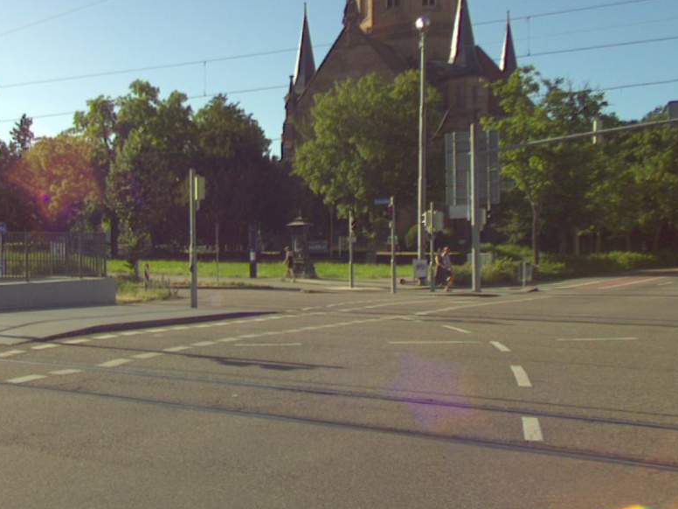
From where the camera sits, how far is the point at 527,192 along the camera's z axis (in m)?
64.7

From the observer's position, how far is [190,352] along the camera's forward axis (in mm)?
11668

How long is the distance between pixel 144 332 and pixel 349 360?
14.7 feet

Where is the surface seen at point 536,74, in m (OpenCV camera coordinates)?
(11.31, -10.49, 56.35)

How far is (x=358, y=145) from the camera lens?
2607 inches

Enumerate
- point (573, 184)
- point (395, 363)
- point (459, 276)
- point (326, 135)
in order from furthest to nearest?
point (326, 135) > point (573, 184) > point (459, 276) > point (395, 363)

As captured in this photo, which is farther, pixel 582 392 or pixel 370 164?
pixel 370 164

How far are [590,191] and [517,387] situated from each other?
2550 inches

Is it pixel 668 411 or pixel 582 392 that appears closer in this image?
pixel 668 411

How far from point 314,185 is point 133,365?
5856cm

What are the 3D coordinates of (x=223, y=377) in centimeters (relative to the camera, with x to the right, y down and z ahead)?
(-130, 134, 979)

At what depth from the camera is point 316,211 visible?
76437mm

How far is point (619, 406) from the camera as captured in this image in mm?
8568

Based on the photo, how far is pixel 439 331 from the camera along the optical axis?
15.1 meters

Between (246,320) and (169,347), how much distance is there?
527 centimetres

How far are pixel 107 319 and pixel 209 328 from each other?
1866mm

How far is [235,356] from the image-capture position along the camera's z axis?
11.2 m

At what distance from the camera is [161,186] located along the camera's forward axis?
41707mm

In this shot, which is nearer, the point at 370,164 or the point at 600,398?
the point at 600,398

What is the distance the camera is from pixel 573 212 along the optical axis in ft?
210

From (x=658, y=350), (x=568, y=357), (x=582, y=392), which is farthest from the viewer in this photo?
(x=658, y=350)

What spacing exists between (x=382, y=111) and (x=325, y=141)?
4876mm

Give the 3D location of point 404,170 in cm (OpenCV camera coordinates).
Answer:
(439, -598, 6618)
